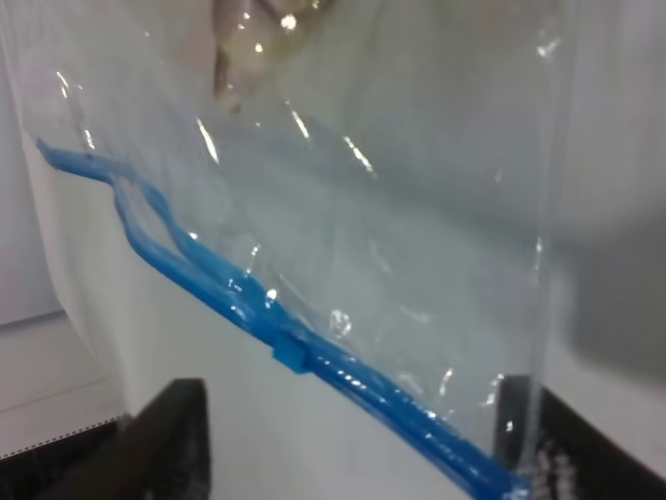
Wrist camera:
Operator: What's the depth to the spot at pixel (x=623, y=167)?
Robot: around 11.6 cm
Operator: What's the depth to the spot at pixel (x=613, y=360)?
Robot: around 12.7 cm
Operator: What's the depth to the spot at pixel (x=376, y=47)?
Robot: around 16.2 cm
Operator: What's the depth to the spot at pixel (x=1, y=222)?
Robot: around 77.5 cm
Operator: What's the depth to the spot at pixel (x=515, y=232)?
Robot: around 13.9 cm
Operator: What's the depth to the spot at pixel (x=579, y=436)?
Robot: around 9.5 cm
